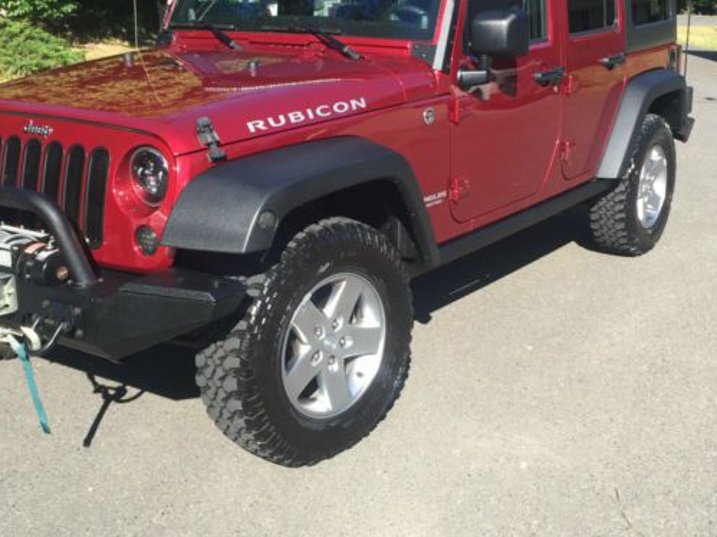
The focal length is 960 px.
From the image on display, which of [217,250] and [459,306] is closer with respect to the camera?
[217,250]

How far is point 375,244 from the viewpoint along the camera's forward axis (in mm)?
3641

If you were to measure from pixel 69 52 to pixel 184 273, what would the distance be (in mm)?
14213

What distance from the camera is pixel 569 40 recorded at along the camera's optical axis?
4950mm

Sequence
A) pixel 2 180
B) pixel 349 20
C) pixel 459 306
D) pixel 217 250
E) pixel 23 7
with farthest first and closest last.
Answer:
pixel 23 7, pixel 459 306, pixel 349 20, pixel 2 180, pixel 217 250

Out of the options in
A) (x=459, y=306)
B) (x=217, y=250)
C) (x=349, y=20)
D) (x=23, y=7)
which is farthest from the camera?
(x=23, y=7)

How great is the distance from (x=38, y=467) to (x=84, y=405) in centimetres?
50

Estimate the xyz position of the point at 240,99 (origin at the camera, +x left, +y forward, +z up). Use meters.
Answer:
(0.43, 3.44, 0.61)

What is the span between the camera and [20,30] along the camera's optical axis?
16.2 meters

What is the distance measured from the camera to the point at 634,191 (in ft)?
19.2

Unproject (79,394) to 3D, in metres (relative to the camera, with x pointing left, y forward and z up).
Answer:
(1.21, 4.23, -0.54)

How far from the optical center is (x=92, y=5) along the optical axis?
23.6 m

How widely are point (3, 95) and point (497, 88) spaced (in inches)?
84.0

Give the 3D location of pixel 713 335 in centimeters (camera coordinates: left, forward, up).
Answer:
(-182, 489, -34)

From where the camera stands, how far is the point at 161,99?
3474mm

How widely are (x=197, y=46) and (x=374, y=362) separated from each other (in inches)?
73.3

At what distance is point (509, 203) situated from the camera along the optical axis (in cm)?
472

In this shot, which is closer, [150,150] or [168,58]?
[150,150]

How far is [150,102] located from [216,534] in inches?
59.9

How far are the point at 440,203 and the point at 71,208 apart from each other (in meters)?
1.58

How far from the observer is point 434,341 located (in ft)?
15.8

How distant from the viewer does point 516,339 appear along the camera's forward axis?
15.9 feet

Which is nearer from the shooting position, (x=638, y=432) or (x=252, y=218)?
(x=252, y=218)
